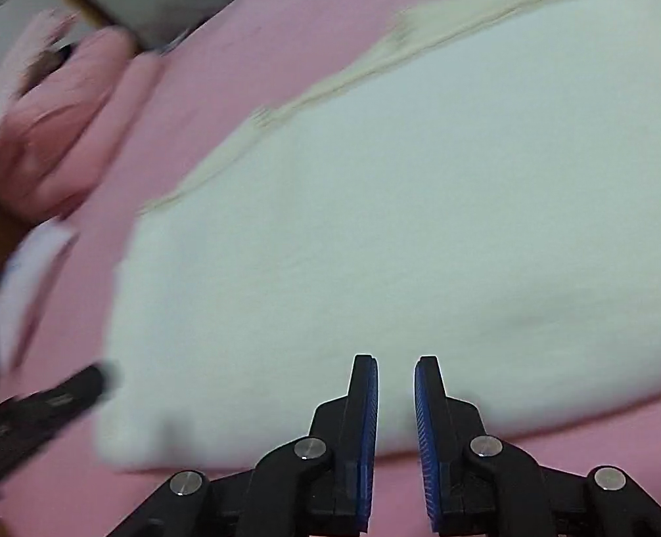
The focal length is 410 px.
The surface at [213, 517] has a depth from the camera of 0.067 meters.
The Euclidean distance from the surface at [345, 452] to the surface at [482, 478] measures 0.030 meters.
The surface at [460, 478] appears at a camera distance of 0.072 meters.
The surface at [410, 350] lies at roughly 0.181 meters from the camera.
From the viewpoint of this photo, the surface at [482, 478] is 0.070 meters away.
